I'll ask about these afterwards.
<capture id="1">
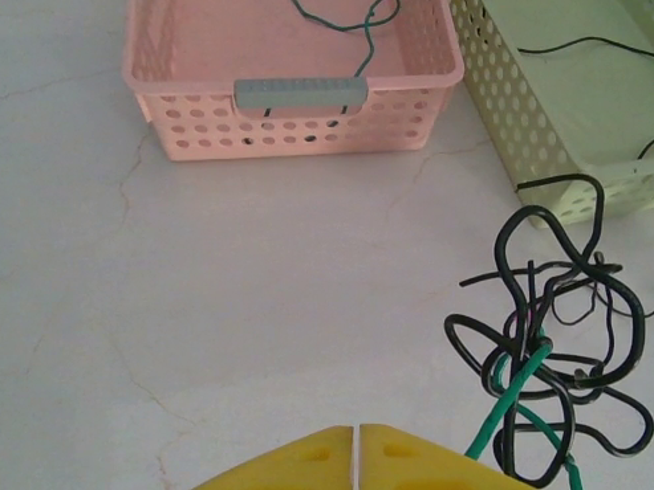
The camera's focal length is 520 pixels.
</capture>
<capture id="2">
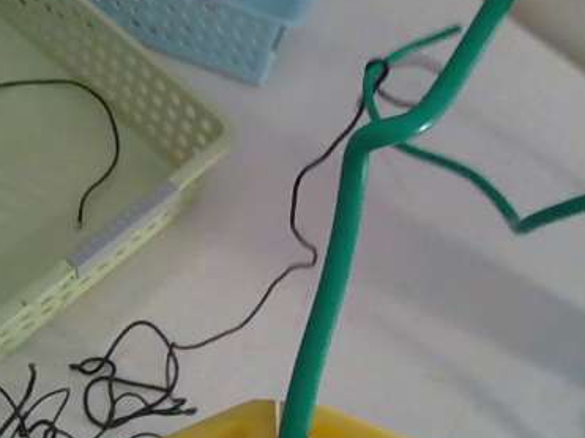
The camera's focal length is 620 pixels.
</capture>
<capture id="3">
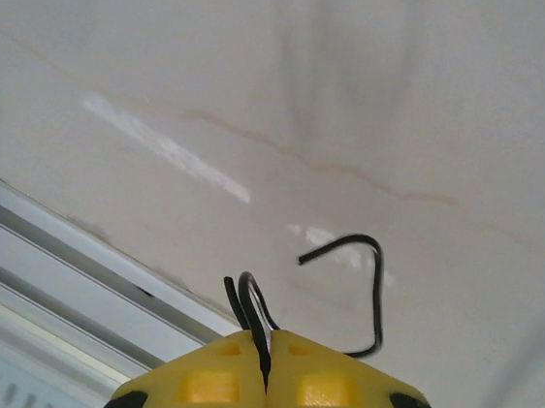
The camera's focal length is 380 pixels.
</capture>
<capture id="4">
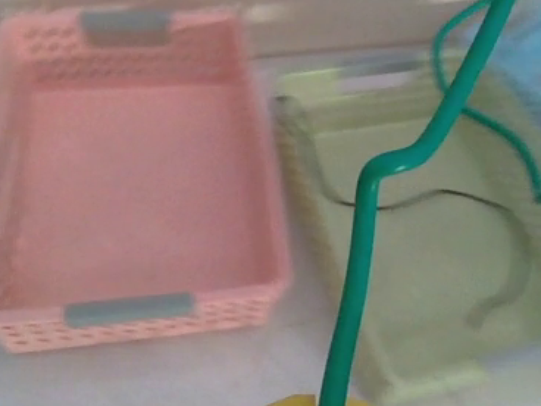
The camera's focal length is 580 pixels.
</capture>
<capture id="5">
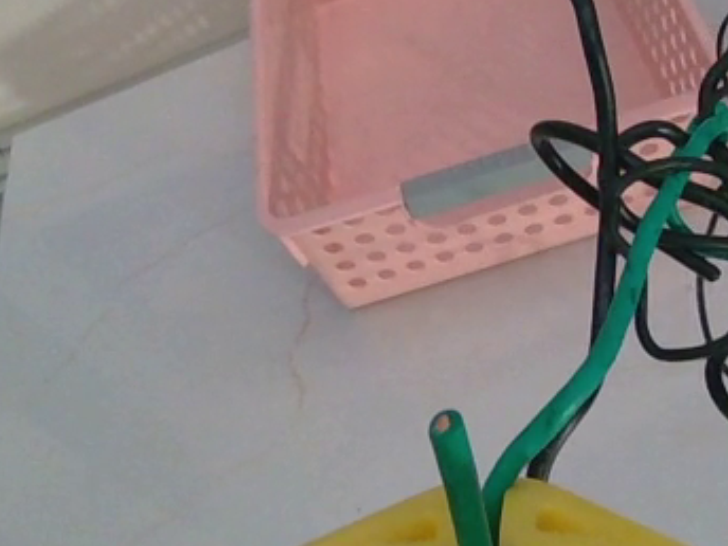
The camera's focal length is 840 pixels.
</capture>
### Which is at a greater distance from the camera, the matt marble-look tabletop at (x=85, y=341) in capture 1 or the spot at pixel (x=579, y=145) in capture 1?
Ranking the matt marble-look tabletop at (x=85, y=341) in capture 1 and the spot at pixel (x=579, y=145) in capture 1 by depth, the farther comes out as the spot at pixel (x=579, y=145) in capture 1.

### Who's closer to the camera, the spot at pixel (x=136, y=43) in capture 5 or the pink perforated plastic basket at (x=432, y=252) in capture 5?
Of the two, the spot at pixel (x=136, y=43) in capture 5 and the pink perforated plastic basket at (x=432, y=252) in capture 5, the one nearest the camera is the pink perforated plastic basket at (x=432, y=252) in capture 5.

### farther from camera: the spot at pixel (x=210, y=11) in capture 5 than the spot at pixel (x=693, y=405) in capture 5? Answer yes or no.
yes

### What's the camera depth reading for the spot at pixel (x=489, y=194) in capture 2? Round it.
Relative to the camera, the spot at pixel (x=489, y=194) in capture 2 sits at a depth of 22 inches.

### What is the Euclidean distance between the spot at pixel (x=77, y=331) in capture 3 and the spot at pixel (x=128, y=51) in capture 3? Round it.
The distance from the spot at pixel (x=77, y=331) in capture 3 to the spot at pixel (x=128, y=51) in capture 3 is 5 inches.

